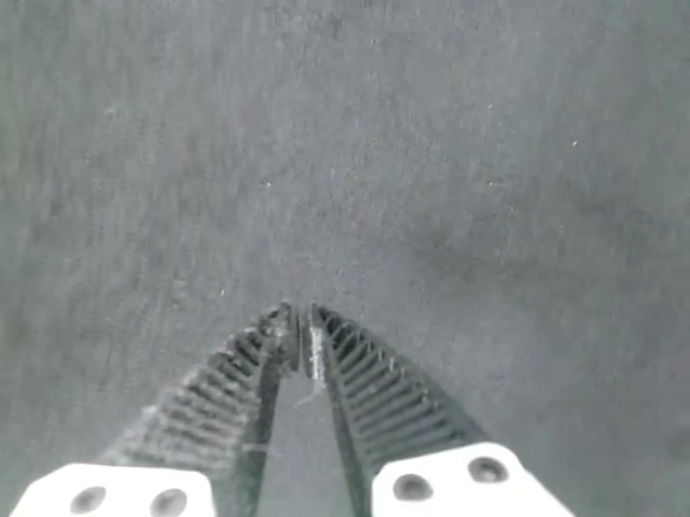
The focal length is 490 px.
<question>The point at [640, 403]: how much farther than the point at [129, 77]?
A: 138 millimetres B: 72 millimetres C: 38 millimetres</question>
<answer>C</answer>
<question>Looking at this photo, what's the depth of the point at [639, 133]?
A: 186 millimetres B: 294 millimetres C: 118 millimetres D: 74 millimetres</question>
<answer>A</answer>
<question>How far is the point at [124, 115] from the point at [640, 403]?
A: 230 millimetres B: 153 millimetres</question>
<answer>A</answer>
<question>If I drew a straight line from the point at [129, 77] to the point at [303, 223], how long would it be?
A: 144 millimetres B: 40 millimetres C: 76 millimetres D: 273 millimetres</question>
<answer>C</answer>
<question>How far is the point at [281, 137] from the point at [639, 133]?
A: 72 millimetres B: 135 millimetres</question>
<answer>B</answer>
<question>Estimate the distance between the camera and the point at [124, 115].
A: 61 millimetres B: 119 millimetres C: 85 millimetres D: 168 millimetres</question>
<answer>D</answer>
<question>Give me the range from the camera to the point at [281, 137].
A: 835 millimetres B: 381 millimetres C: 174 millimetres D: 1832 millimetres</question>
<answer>C</answer>
